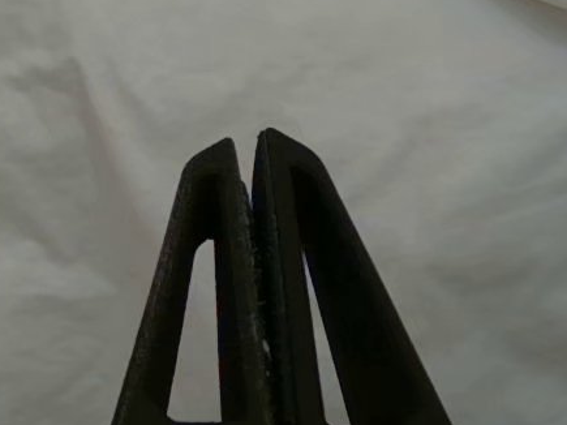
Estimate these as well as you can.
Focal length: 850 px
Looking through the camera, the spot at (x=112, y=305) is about 45.6 centimetres away.
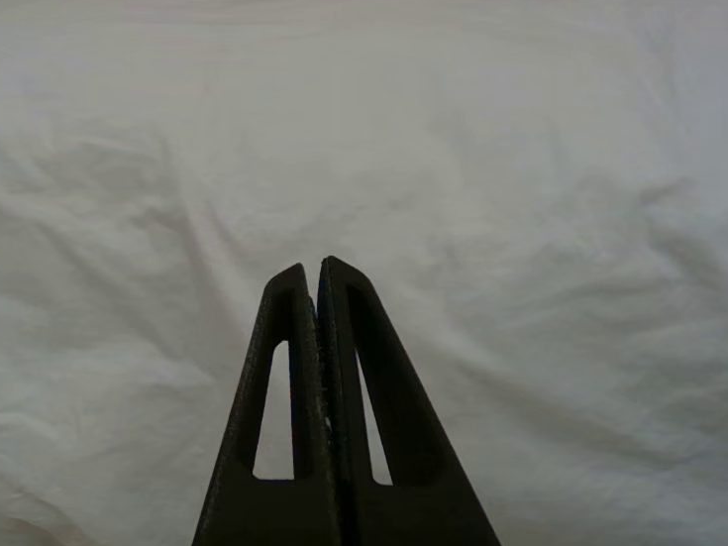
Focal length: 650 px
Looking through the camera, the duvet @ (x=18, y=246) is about 41.5 centimetres away.
